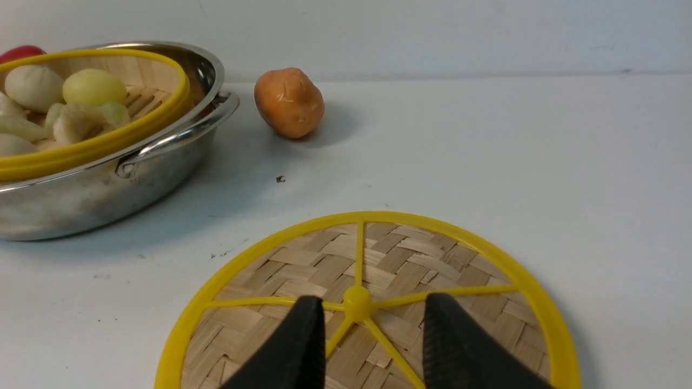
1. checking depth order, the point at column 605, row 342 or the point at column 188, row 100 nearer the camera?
Measured from the camera, the closer of the point at column 605, row 342 and the point at column 188, row 100 is the point at column 605, row 342.
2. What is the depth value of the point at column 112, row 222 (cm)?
The point at column 112, row 222 appears at a camera distance of 39.9 centimeters.
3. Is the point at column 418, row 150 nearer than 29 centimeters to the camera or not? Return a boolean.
false
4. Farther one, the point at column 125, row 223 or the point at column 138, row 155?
Of the two, the point at column 125, row 223 and the point at column 138, row 155, the farther is the point at column 125, row 223.
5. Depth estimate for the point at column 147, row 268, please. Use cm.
Judging by eye, the point at column 147, row 268 is 35.2 centimeters from the camera.
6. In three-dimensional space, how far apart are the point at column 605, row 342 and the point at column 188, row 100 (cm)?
Measured point to point, the point at column 605, row 342 and the point at column 188, row 100 are 34.7 centimeters apart.
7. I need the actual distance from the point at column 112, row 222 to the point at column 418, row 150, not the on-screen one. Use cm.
The 3D distance between the point at column 112, row 222 and the point at column 418, row 150 comes to 26.5 centimeters.
